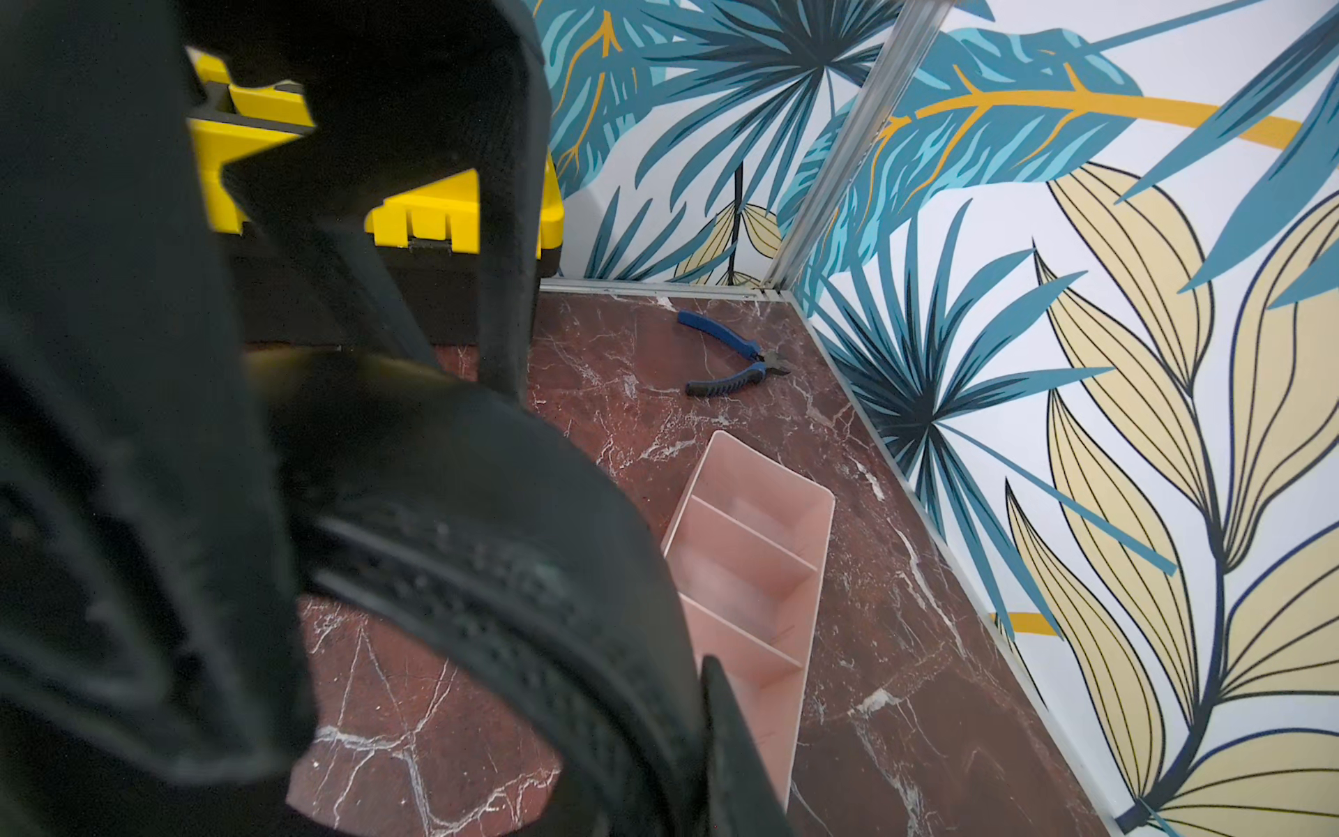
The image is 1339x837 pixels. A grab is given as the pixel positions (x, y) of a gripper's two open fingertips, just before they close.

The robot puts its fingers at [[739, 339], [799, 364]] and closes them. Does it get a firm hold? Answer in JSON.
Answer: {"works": false, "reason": "misses"}

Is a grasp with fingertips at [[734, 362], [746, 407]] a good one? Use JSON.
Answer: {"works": true}

